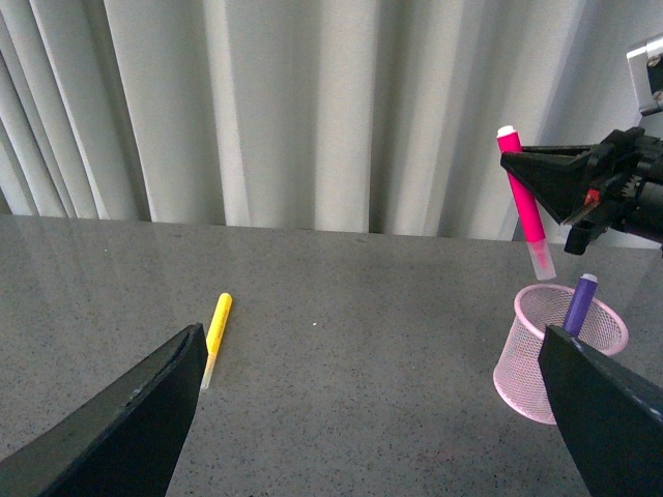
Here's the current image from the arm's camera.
[request] closer to camera: the surface at column 262, row 209 or the surface at column 127, row 357?
[reply] the surface at column 127, row 357
[request] Guess how far the surface at column 224, row 217 is from the lens. (Unit: m)
[reply] 0.706 metres
[request] the depth at the surface at column 391, row 386? (Unit: m)
[reply] 0.405 metres
[request] Depth of the surface at column 172, row 87 from the viewer? (Unit: m)
[reply] 0.565 metres
[request] Please determine how far apart the surface at column 262, row 209 and the surface at column 127, row 357 are. (Unit: m)
[reply] 0.308 metres
[request] Is it the surface at column 455, row 99 or the surface at column 263, row 431 that's closer to the camera?
[reply] the surface at column 263, row 431
[request] Give an estimate of the distance between the surface at column 263, row 431 and the surface at column 391, row 386. (Unit: m)
[reply] 0.129 metres
